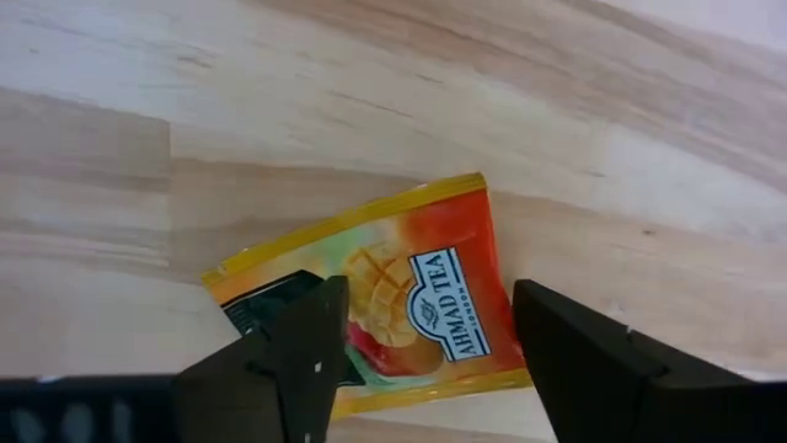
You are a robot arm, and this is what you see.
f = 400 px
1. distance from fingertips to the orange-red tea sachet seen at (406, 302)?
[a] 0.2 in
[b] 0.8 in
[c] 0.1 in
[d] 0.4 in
b
